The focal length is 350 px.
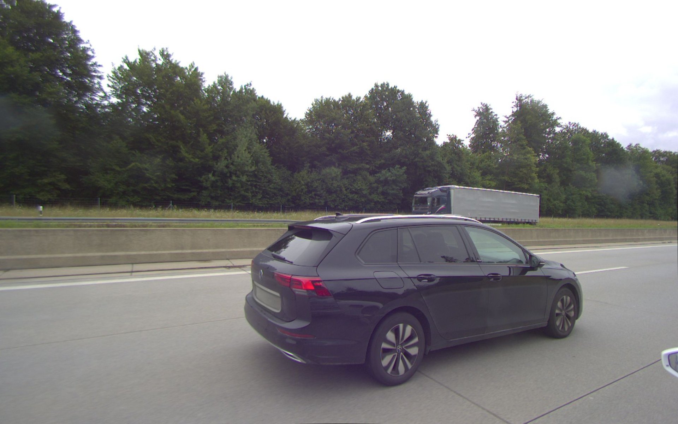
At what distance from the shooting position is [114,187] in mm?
38177

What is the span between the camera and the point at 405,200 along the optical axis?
5982cm

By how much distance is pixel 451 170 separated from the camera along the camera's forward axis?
67.4m

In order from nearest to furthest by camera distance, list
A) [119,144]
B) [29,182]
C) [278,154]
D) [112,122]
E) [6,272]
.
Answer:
[6,272], [29,182], [119,144], [112,122], [278,154]

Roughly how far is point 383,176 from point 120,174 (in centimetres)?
3630

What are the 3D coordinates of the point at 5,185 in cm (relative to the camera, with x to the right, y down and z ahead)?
(-3339, -275, 3453)

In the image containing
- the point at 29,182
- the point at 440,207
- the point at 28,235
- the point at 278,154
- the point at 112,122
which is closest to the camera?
the point at 28,235

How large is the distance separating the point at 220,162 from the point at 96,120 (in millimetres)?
15437

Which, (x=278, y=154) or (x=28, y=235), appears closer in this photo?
(x=28, y=235)

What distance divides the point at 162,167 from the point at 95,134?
7.72 metres

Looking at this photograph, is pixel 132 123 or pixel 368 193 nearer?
pixel 132 123

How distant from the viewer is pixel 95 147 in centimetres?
4031

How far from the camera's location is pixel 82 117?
4001cm

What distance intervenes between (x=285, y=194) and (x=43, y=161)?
26734 mm

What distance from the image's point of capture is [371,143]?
6051 cm

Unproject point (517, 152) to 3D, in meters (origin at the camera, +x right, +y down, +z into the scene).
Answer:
(39.17, -13.37, 77.56)

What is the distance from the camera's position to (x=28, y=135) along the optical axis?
33083 millimetres

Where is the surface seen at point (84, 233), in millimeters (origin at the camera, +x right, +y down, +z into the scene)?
(-6510, 452, 8813)

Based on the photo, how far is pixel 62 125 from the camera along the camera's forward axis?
39.7 meters

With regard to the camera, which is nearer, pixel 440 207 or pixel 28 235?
pixel 28 235

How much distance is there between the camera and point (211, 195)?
147 ft

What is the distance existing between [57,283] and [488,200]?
33870mm

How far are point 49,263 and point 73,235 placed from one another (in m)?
0.76
